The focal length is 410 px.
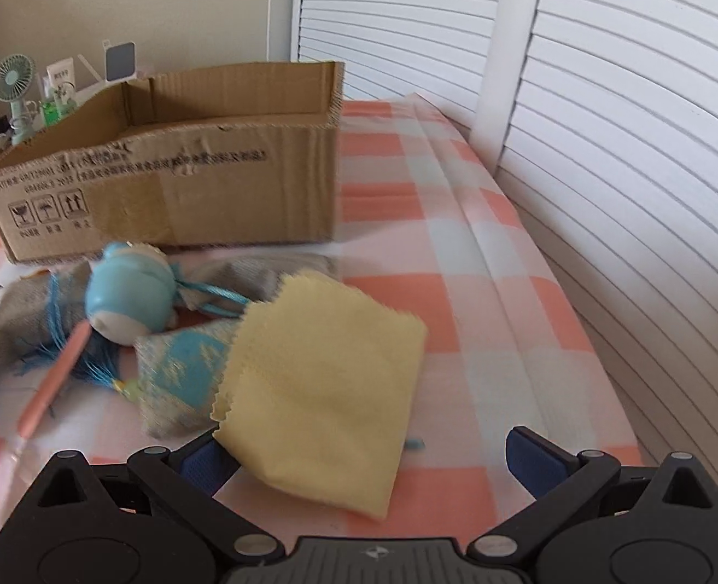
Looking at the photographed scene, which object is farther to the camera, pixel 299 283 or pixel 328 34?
pixel 328 34

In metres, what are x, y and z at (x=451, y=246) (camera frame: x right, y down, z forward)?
(0.056, -0.028, 0.243)

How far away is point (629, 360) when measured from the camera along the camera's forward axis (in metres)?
0.297

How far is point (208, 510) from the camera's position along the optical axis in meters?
0.068

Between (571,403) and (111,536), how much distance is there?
179 mm

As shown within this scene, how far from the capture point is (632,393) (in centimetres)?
29.6

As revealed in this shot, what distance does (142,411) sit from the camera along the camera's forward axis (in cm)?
14.6

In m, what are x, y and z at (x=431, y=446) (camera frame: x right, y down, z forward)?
(0.027, 0.059, 0.147)

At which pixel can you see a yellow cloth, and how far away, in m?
(325, 389), 0.144 m

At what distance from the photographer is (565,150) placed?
310 mm

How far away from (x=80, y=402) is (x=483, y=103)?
419 mm

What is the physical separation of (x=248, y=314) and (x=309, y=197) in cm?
8.6

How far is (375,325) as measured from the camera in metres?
0.166

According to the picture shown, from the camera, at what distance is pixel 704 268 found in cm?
21.6

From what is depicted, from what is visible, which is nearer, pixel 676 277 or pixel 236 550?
pixel 236 550

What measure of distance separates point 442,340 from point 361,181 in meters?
0.161

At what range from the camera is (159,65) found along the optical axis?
804 millimetres

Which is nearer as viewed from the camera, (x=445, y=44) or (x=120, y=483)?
(x=120, y=483)
